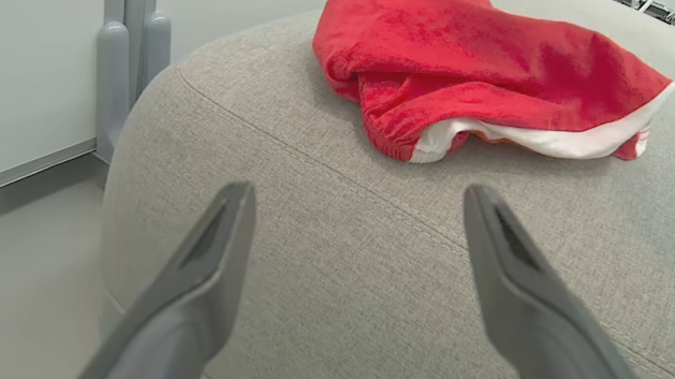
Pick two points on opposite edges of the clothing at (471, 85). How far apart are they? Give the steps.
Actual size ≈ 24.6 cm
Edge pixels: (318, 25), (640, 152)
Size in the image = √((640 − 318)² + (152 − 25)²) = 346 px
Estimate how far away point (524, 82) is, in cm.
32.3
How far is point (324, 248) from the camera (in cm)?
31.4
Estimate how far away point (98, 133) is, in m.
0.678
